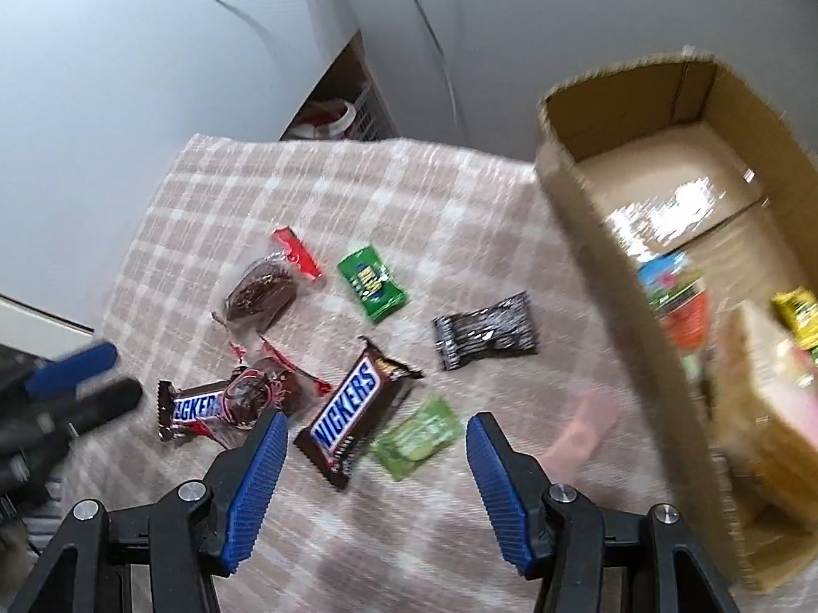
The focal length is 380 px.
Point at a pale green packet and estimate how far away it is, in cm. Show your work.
Position in the image: (418, 438)
Opposite edges: (402, 420), (431, 457)
Apparent size = sqrt((431 - 402)^2 + (457 - 420)^2) = 47 px
Actual size ≈ 2.3 cm
Depth = focal length * actual size / apparent size = 380 * 2.3 / 47 = 18.6 cm
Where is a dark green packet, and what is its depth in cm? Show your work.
Position in the image: (372, 282)
Opposite edges: (355, 294), (389, 272)
Apparent size = sqrt((389 - 355)^2 + (294 - 272)^2) = 40 px
Actual size ≈ 2.3 cm
Depth = focal length * actual size / apparent size = 380 * 2.3 / 40 = 21.8 cm
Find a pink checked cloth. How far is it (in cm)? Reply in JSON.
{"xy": [359, 597], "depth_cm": 16.4}
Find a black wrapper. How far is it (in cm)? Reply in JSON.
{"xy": [485, 330], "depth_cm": 17.7}
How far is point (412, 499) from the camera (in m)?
0.17
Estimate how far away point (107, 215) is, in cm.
30.0
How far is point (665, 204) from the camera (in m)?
0.16
